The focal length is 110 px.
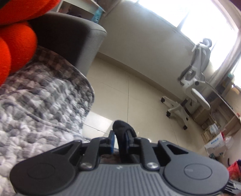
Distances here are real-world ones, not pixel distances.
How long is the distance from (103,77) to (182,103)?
1126mm

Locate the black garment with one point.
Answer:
(122, 128)

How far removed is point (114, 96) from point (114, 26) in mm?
1159

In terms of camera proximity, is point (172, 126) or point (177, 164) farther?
point (172, 126)

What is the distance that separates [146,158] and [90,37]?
0.27 m

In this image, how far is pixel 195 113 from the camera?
181.4cm

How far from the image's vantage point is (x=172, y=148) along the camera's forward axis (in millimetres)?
85

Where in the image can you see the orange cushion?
(16, 45)

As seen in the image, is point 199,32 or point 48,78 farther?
point 199,32

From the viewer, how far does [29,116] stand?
0.13 meters

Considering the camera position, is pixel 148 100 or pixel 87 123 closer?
pixel 87 123

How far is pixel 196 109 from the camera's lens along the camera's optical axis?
1795 millimetres

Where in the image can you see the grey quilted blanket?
(42, 108)

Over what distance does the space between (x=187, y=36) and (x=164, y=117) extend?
55.19 inches

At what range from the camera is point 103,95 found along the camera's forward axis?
3.325 ft

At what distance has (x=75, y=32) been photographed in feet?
0.69

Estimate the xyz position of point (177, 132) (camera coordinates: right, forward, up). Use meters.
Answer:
(0.677, 1.163, -0.306)

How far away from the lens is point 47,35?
0.663ft

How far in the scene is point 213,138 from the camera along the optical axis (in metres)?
1.25

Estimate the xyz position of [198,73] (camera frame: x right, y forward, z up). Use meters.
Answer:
(0.893, 0.991, 0.367)
